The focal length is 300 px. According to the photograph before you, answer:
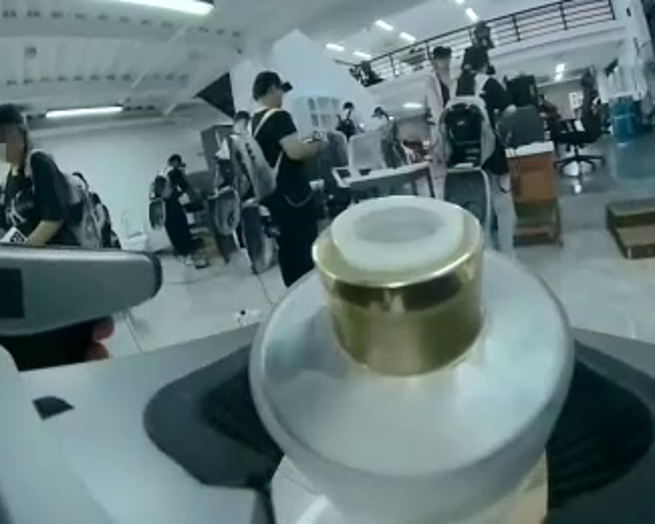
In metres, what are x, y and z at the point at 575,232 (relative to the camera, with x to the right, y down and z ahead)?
(1.893, -0.123, 1.866)

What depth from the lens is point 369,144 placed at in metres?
3.011

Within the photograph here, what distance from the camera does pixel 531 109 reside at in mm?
1941

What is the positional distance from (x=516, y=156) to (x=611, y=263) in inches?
37.88

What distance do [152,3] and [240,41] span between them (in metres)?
1.758

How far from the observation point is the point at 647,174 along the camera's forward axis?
1.633 meters

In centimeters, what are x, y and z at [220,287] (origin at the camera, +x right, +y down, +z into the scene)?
(-108.1, 27.5, 324.8)

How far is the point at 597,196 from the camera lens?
170.4 cm

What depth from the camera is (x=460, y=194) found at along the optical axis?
161.4cm

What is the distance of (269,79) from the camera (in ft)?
5.691

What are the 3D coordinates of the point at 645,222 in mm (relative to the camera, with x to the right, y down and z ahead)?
(2083, -115, 1331)

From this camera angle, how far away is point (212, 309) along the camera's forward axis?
2.743m

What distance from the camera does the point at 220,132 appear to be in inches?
183.42

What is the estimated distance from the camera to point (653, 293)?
99.4cm
